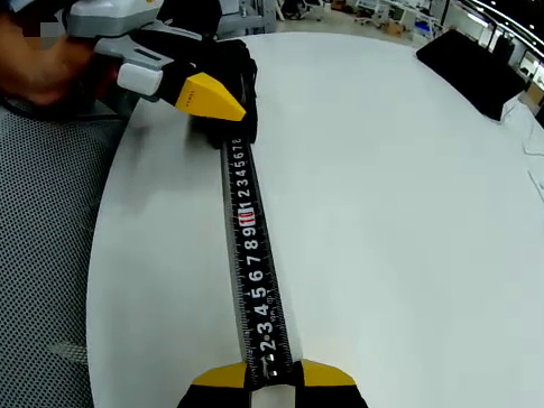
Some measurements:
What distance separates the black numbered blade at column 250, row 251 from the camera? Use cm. 13.5 centimetres.
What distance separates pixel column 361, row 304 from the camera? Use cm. 13.0 centimetres.
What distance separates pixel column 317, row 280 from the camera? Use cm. 14.0 centimetres.
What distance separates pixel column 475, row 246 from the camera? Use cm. 14.7 centimetres.
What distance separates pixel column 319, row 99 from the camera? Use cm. 24.6 centimetres.
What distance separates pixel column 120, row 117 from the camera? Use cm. 25.7 centimetres.
